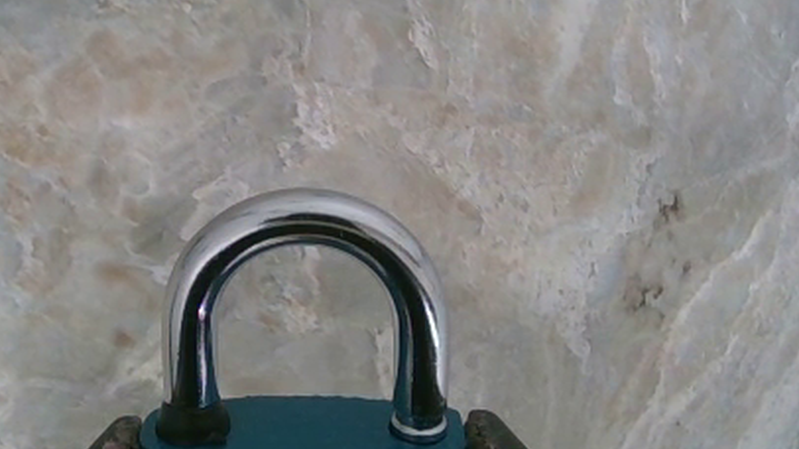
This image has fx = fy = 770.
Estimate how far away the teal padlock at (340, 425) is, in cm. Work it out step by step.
Real span ≈ 3.6 cm
Opposite edges: (144, 425), (461, 425)
Span in pixels = 461 - 144 = 317 px
Distance = focal length · real span / span in pixels = 770 · 3.6 / 317 = 8.7 cm
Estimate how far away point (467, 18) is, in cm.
22.7
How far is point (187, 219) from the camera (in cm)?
19.7
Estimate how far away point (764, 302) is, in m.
0.31
